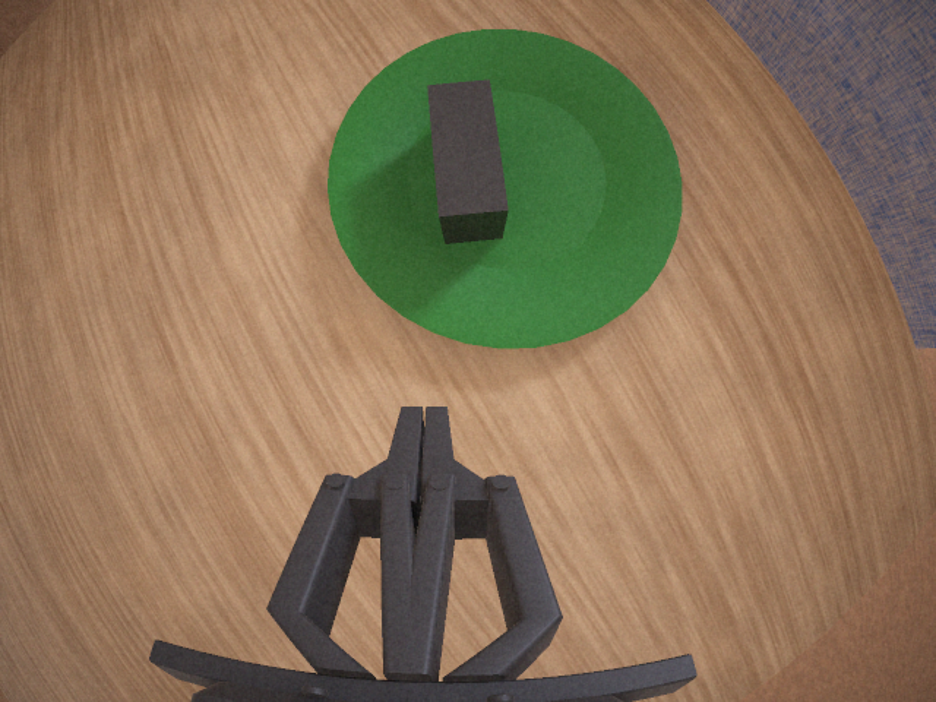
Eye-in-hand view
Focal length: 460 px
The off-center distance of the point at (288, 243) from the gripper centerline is three inches left.
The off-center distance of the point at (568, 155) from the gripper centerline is three inches right.
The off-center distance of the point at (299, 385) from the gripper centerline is three inches left.
